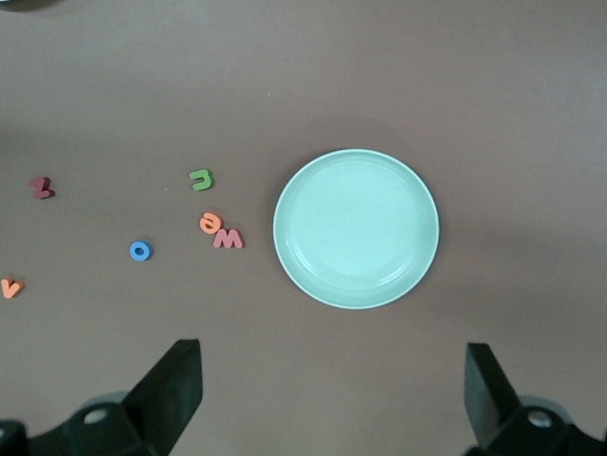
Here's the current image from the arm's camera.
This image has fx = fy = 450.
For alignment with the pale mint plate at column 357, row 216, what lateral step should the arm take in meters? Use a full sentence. The left-right offset of the pale mint plate at column 357, row 216 with respect to the end effector is 0.003 metres to the right.
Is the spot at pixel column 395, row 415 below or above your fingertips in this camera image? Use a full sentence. The spot at pixel column 395, row 415 appears below the fingertips in the camera image.
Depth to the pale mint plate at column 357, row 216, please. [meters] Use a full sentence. The image puts the pale mint plate at column 357, row 216 at a depth of 0.559 metres.
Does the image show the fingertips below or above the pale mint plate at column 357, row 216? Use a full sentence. The fingertips appear below the pale mint plate at column 357, row 216 in the image.
